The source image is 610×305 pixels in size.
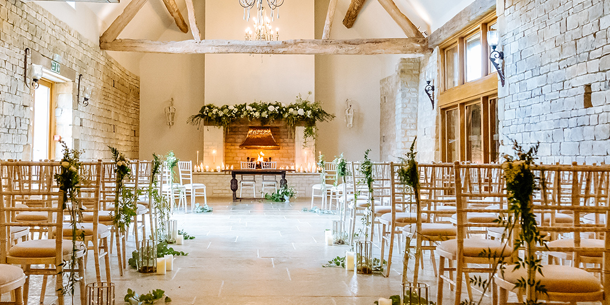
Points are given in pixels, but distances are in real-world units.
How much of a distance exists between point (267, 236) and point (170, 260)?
207 cm

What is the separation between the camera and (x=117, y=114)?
1156 cm

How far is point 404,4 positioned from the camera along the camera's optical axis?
10521mm

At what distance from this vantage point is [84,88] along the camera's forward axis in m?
9.44

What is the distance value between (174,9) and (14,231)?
807cm

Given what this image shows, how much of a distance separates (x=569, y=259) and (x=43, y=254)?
9.87ft

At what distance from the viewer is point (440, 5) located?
939 cm

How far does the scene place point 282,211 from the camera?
367 inches

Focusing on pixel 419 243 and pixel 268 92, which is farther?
pixel 268 92

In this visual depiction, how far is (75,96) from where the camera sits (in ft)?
29.4

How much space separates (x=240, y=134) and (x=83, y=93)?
4.35 metres

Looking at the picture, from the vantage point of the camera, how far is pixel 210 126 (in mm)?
12563

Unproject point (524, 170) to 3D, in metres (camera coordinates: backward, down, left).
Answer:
(-2.13, 0.06, -0.81)

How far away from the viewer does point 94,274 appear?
14.3 ft

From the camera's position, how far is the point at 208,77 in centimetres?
1272

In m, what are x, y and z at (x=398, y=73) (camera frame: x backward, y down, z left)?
(-11.97, -1.71, -1.97)

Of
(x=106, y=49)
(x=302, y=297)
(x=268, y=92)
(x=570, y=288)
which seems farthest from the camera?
(x=268, y=92)

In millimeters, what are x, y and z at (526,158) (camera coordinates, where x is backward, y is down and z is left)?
(-2206, 17, -846)

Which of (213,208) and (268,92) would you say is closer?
(213,208)

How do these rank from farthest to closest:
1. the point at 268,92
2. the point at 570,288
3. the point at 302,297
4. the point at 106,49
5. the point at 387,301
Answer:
the point at 268,92
the point at 106,49
the point at 302,297
the point at 387,301
the point at 570,288

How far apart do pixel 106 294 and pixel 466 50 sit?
7.84 meters

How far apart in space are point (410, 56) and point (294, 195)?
3817mm
